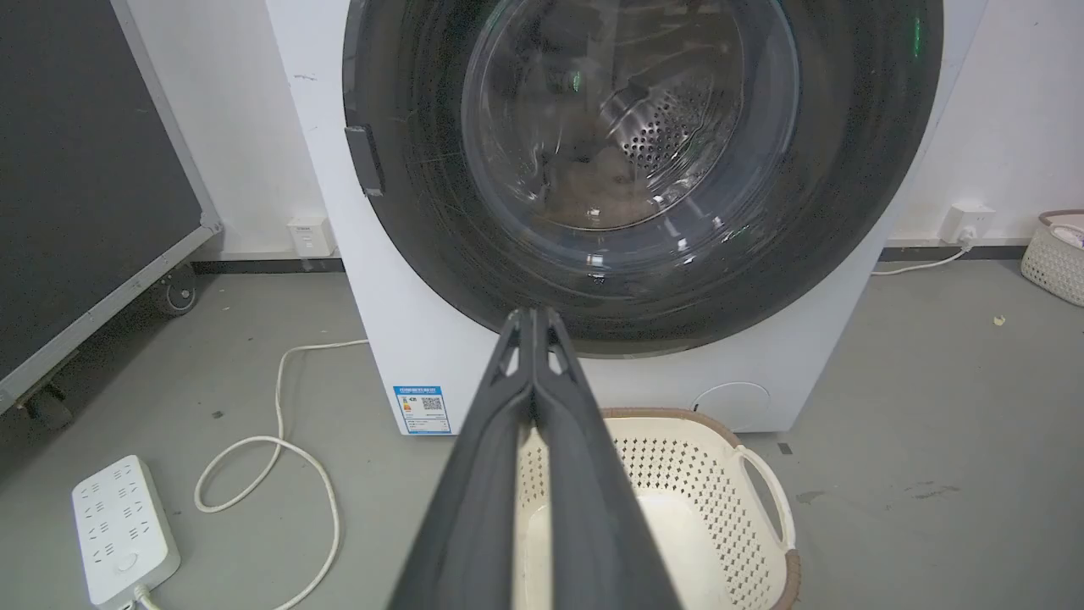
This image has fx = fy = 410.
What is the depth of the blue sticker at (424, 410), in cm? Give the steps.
True size ≈ 6.9 cm
Edge pixels: (400, 410), (445, 410)
Apparent size = 445 − 400 = 45 px
Depth = focal length × true size ÷ apparent size = 410 × 6.9 ÷ 45 = 62.9 cm
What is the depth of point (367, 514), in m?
0.582
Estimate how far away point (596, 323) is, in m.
0.465
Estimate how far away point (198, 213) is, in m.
0.992
